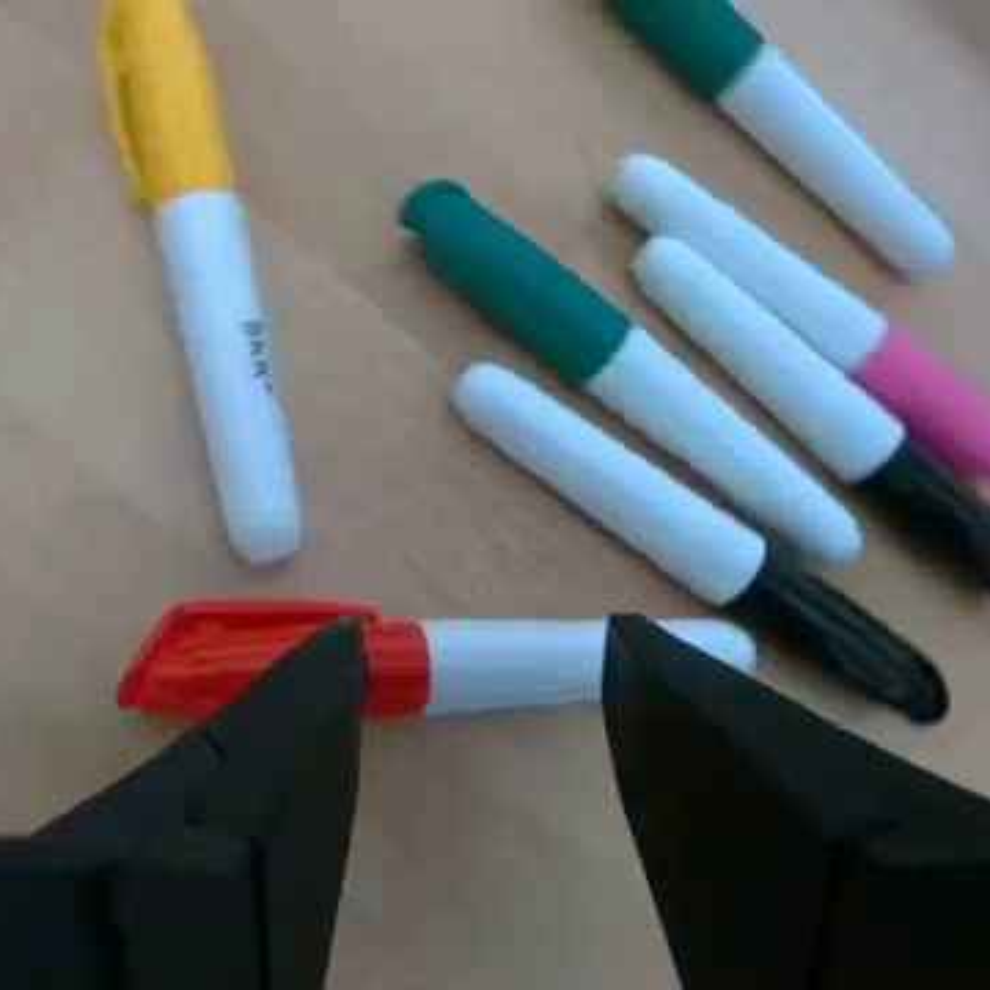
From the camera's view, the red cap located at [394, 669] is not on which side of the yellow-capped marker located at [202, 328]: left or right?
left

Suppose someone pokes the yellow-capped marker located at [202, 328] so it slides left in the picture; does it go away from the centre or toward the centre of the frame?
away from the centre

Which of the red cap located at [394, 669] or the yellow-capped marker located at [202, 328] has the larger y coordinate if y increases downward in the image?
the red cap

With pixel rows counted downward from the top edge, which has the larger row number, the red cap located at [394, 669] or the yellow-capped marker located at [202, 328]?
the red cap

